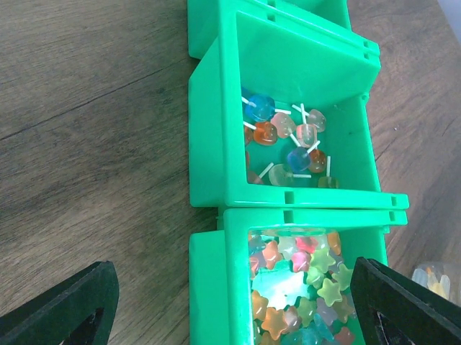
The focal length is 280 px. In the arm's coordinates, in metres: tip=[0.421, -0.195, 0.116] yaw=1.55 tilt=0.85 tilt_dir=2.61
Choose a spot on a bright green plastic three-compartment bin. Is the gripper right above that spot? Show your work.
Bright green plastic three-compartment bin: pixel (292, 61)
Going straight down, the gripper lands at: (158, 267)
Error right in the picture ≈ 0.076 m
Error up in the picture ≈ 0.147 m
Picture right, in the arm's axes = (cos(yaw), sin(yaw)) = (cos(1.55), sin(1.55)) = (0.021, 1.000)
Picture up, in the arm's axes = (-sin(yaw), cos(yaw)) = (-1.000, 0.021)
Move = error right × picture right + error up × picture up = 0.076 × (0.021, 1.000) + 0.147 × (-1.000, 0.021) = (-0.145, 0.079) m
Goal = tip + move = (0.421, -0.195) + (-0.145, 0.079) = (0.276, -0.116) m
Length of the move = √((-0.145)² + 0.079²) = 0.165 m
Lined up (within 0.02 m)? 0.165 ≥ 0.02, so no
